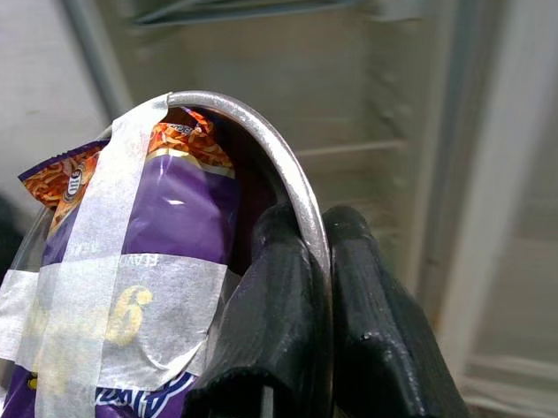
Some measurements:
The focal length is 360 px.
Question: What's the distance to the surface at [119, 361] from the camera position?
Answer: 91 millimeters

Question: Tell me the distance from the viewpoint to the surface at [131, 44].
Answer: 487 millimeters

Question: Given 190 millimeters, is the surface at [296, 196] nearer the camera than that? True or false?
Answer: true

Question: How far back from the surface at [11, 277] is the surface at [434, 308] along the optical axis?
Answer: 445 millimeters

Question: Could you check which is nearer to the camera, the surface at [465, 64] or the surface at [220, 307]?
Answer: the surface at [220, 307]

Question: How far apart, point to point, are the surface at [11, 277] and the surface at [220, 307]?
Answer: 107 millimeters

